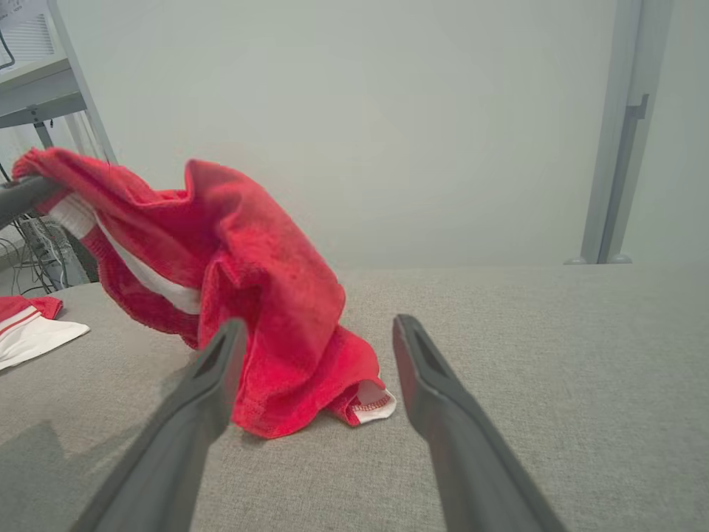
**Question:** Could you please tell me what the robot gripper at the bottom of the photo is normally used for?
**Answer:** Grasping and holding objects

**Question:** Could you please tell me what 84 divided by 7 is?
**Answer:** 12

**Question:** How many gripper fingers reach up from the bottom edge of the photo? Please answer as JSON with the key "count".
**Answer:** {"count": 2}

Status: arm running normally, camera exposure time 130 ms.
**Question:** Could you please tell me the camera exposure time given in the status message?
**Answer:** The camera exposure time is 130 ms.

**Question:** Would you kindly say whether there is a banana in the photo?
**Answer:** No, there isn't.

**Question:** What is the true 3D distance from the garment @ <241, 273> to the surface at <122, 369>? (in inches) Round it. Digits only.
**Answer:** 8

